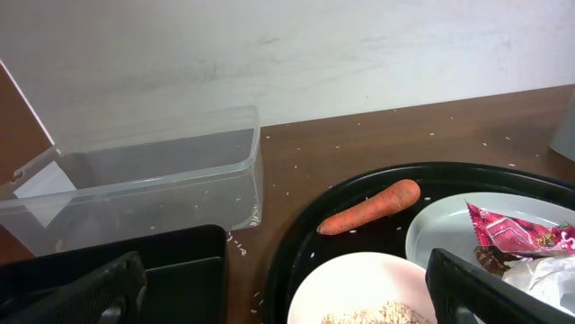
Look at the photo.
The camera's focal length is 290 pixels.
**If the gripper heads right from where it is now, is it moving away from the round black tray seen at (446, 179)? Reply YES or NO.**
NO

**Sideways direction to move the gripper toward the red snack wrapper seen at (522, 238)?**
Right

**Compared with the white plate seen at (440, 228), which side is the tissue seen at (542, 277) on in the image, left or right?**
Right

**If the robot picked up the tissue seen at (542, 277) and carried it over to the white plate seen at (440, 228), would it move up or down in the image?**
Up

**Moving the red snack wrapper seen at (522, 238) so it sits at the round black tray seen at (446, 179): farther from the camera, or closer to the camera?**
Farther

